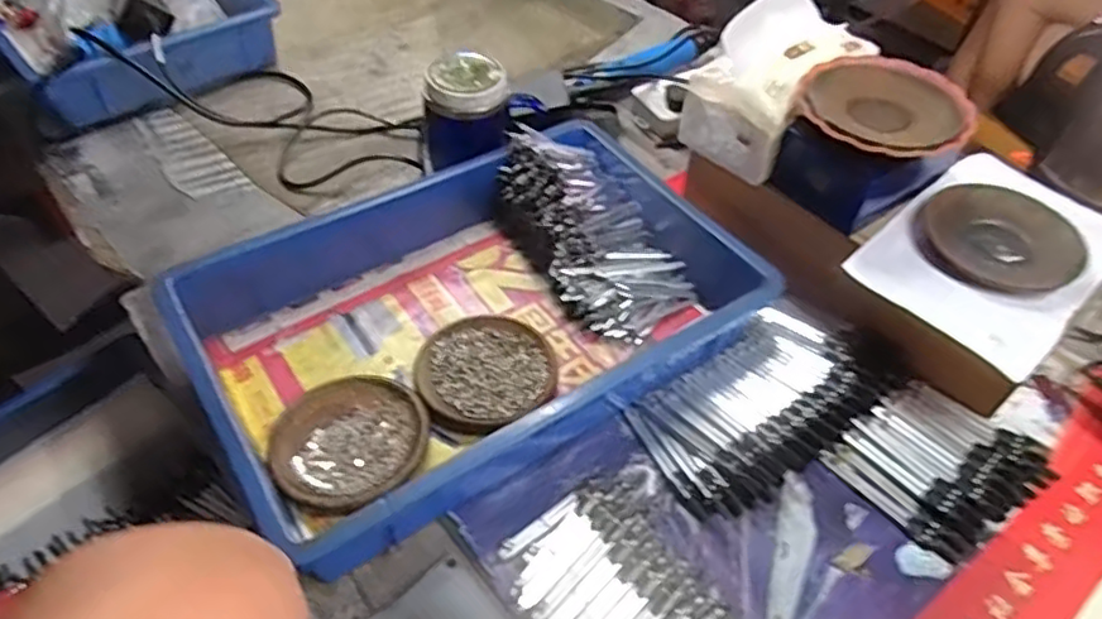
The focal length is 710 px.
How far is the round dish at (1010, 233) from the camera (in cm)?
58.8
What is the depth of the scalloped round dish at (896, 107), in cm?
58.1
